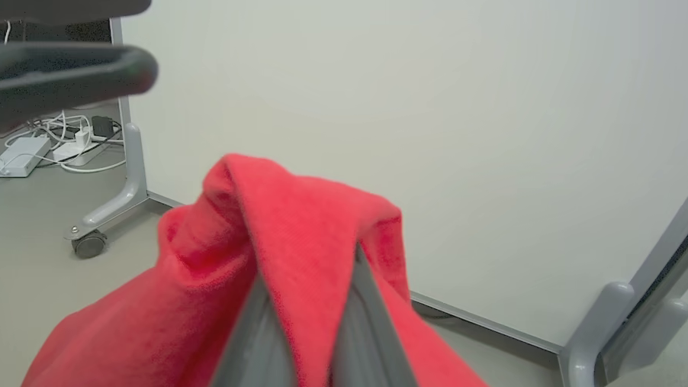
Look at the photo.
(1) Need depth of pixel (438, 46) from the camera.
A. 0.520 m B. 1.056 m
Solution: A.
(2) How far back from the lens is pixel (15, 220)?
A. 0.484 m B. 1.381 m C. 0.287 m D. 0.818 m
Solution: D.
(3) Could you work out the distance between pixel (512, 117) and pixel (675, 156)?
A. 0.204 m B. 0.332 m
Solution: A.
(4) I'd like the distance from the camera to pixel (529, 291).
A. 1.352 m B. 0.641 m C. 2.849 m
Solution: B.
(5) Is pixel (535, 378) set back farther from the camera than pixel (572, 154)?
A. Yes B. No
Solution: A.
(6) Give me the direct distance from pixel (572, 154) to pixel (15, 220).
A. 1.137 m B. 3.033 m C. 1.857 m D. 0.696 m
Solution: A.
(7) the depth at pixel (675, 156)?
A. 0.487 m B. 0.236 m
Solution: A.
